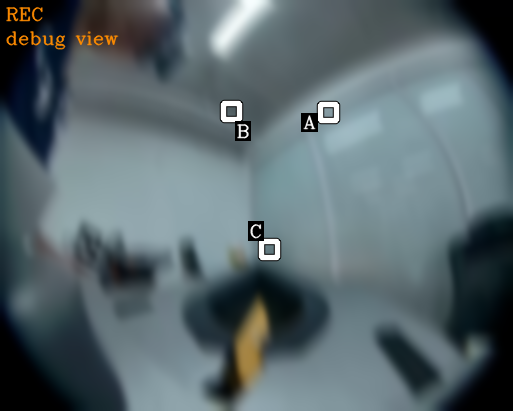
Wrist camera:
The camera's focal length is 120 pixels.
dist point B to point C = 2.7 m.
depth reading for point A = 1.1 m.
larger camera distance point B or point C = Point B.
